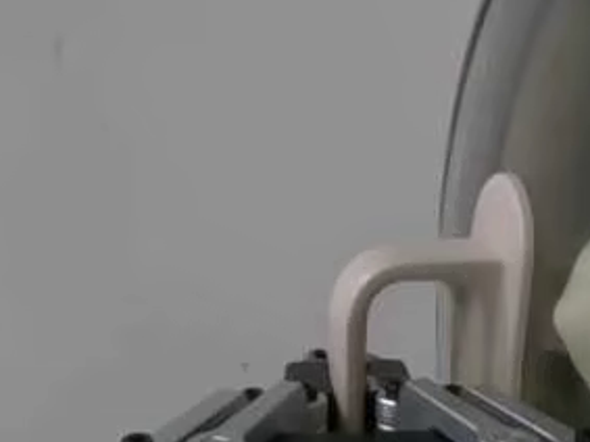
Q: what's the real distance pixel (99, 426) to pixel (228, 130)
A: 232 millimeters
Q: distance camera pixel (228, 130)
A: 493 millimeters
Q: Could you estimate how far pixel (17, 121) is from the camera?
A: 483 millimeters
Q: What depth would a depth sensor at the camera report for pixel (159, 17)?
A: 486 millimeters
